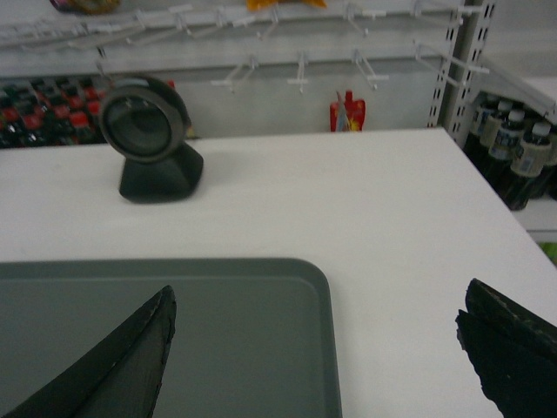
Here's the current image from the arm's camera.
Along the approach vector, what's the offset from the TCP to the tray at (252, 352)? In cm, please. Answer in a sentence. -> Moving straight along its axis, the tool tip reaches the level of the tray at (252, 352) after 9.6 centimeters.
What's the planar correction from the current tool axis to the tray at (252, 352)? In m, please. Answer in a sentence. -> The sideways and vertical offset from the gripper's axis to the tray at (252, 352) is 0.034 meters left and 0.148 meters down.
